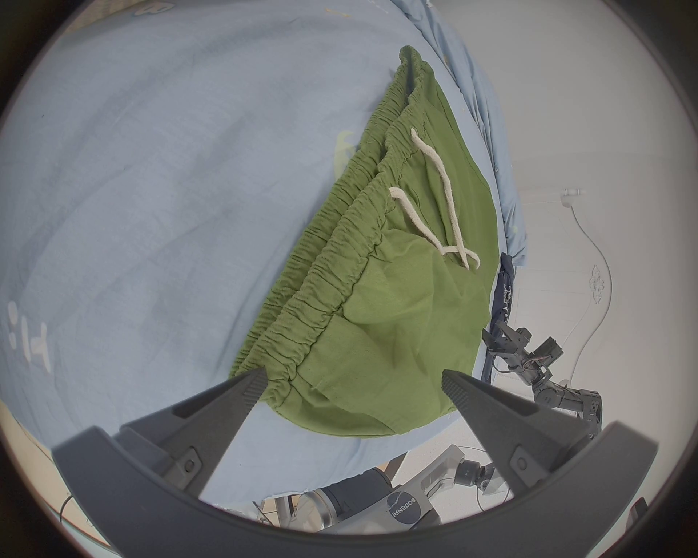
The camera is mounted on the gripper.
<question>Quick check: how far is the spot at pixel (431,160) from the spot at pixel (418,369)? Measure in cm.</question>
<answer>18.5 cm</answer>
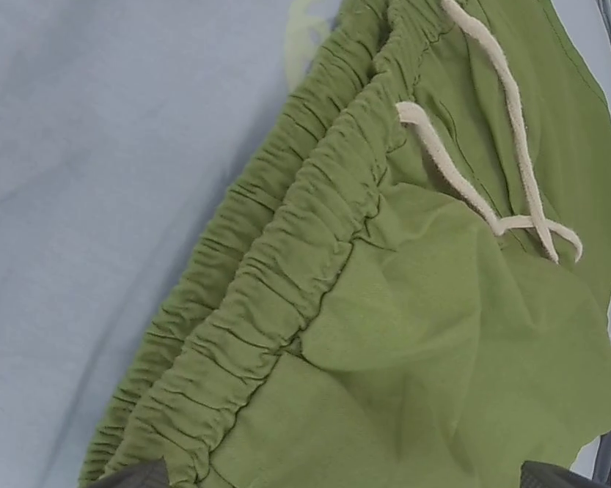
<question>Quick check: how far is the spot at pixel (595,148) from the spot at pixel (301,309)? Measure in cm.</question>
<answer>41.5 cm</answer>
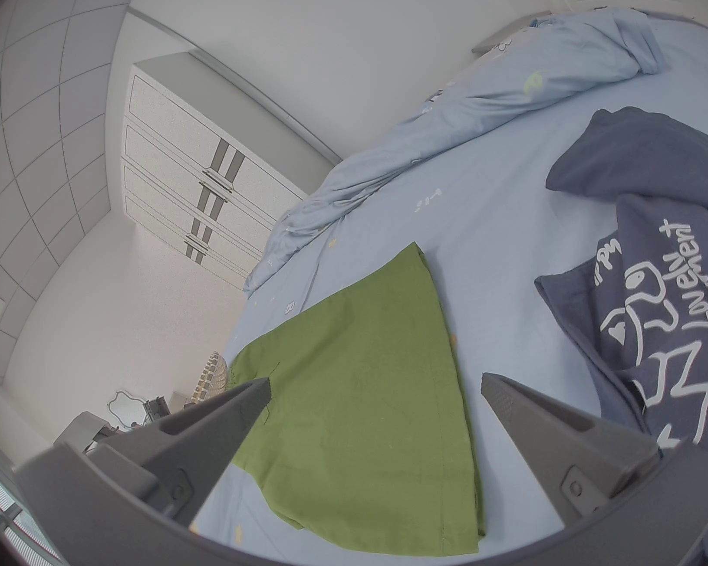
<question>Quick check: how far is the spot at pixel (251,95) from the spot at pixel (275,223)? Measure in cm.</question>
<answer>96.0 cm</answer>
